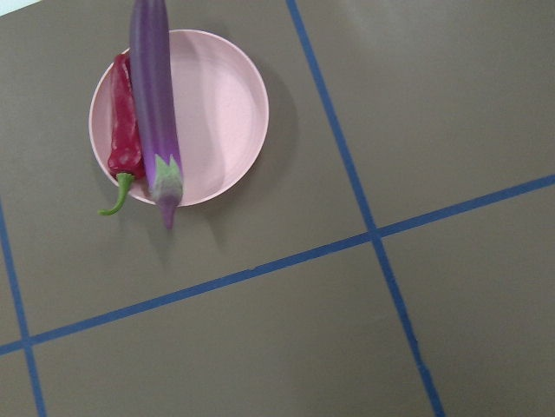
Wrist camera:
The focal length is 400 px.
distance camera to the point at (x=61, y=85)	48.6 centimetres
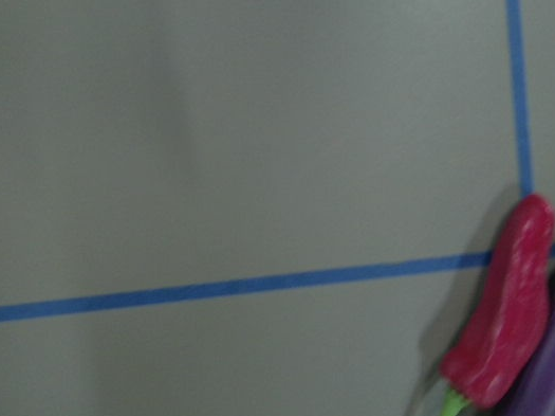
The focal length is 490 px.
distance camera to the point at (x=522, y=78)	32.2 centimetres
